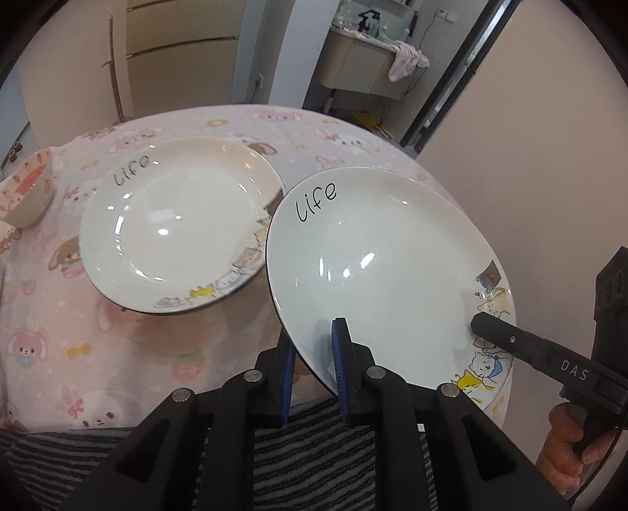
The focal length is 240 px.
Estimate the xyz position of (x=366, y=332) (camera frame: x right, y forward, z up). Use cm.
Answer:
(3.3, 14.4, -4.2)

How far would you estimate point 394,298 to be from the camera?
0.165m

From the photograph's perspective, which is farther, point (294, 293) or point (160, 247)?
point (160, 247)

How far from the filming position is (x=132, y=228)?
19.5cm

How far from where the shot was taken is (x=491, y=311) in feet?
0.516

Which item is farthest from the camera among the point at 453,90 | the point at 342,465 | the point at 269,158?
the point at 453,90

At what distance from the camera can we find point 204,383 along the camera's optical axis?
0.160 meters

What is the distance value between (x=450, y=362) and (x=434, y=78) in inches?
80.76

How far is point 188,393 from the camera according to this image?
63mm

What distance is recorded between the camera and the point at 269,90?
112.7cm

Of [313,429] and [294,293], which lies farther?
[313,429]

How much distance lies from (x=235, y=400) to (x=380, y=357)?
100mm

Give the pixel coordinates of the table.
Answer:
[78, 333]

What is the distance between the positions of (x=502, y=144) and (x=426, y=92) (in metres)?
1.629

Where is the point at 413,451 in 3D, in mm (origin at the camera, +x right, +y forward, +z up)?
(24, 42, -45)

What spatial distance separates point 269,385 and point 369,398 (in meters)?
0.033

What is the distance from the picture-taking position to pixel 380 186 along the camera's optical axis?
0.192m

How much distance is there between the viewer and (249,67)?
1.206m
